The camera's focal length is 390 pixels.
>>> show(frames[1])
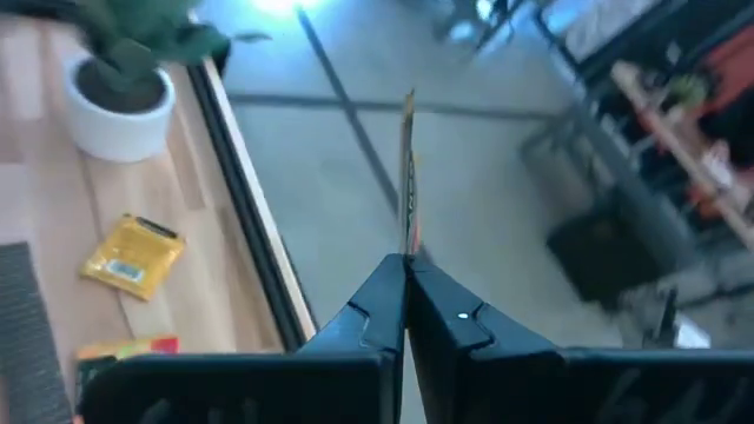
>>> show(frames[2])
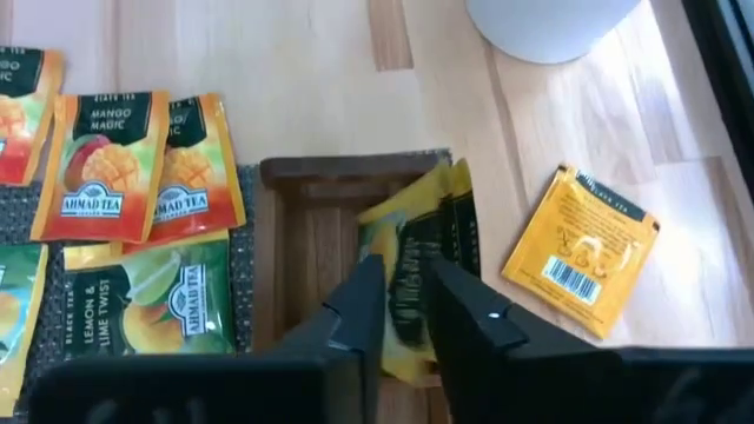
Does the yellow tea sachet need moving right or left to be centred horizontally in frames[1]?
Right.
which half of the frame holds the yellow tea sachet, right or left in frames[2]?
Right.
